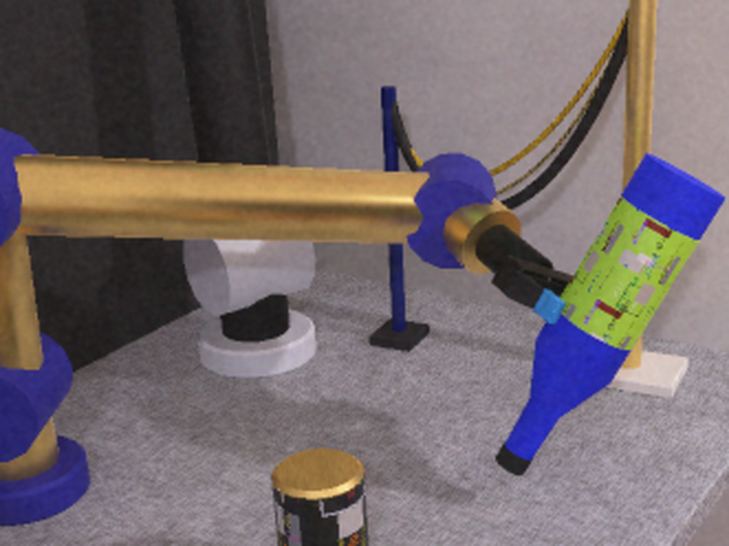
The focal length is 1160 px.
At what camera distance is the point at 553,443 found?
1159 millimetres

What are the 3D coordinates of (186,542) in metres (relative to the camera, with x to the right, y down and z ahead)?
(-0.158, 0.240, 1.032)

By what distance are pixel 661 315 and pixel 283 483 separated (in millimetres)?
632

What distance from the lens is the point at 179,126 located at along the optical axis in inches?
57.49

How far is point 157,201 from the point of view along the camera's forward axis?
1036 mm

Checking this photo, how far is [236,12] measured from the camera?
124.7 centimetres

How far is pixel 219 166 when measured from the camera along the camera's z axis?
3.523 ft

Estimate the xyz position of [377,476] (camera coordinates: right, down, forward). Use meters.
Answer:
(0.013, 0.197, 1.119)

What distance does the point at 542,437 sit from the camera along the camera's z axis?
1.023 meters

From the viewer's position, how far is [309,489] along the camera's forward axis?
895 mm

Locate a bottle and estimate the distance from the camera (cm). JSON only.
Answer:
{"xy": [611, 298], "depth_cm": 96.1}

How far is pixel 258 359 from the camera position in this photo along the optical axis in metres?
1.323
